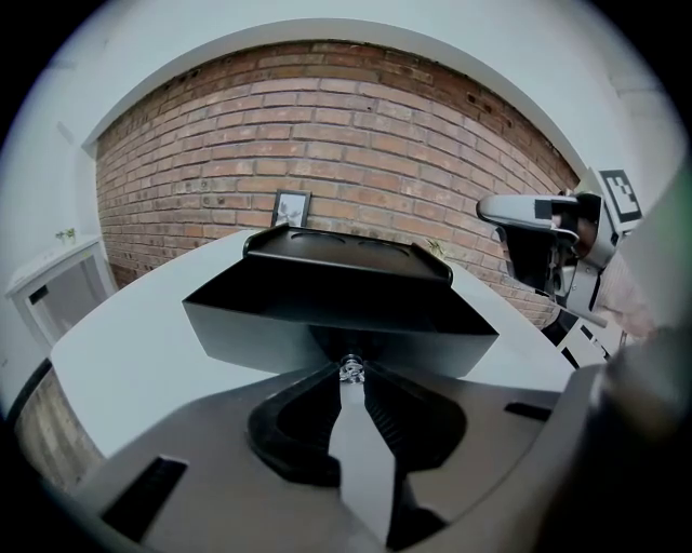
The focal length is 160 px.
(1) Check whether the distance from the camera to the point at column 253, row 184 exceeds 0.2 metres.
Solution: Yes
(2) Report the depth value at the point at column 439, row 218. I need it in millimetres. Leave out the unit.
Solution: 504
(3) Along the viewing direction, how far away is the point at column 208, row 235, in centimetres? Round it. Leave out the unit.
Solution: 52
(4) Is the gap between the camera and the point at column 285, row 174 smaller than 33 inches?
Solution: Yes
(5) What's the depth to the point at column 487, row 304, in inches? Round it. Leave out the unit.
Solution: 12
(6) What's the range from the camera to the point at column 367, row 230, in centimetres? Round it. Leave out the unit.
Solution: 53
